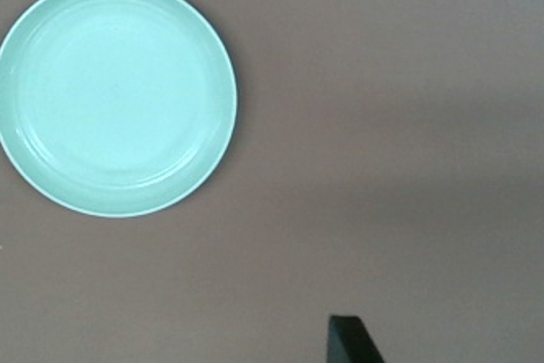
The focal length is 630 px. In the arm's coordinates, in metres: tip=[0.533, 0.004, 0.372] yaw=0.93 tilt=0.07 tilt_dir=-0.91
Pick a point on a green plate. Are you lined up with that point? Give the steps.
Green plate: at (114, 96)
Going straight down, the gripper lands at: (180, 91)
Offset right in the picture ≈ -0.055 m
Offset up in the picture ≈ -0.005 m
Picture right, in the arm's axes = (cos(yaw), sin(yaw)) = (cos(0.93), sin(0.93)) = (0.598, 0.802)
Picture up, in the arm's axes = (-sin(yaw), cos(yaw)) = (-0.802, 0.598)
Move = offset right × picture right + offset up × picture up = -0.055 × (0.598, 0.802) + (-0.005) × (-0.802, 0.598) = (-0.029, -0.047) m
Target = tip + move = (0.533, 0.004) + (-0.029, -0.047) = (0.504, -0.043) m
Distance to move = √((-0.029)² + (-0.047)²) = 0.055 m
Lined up (within 0.02 m)? 0.055 ≥ 0.02, so no
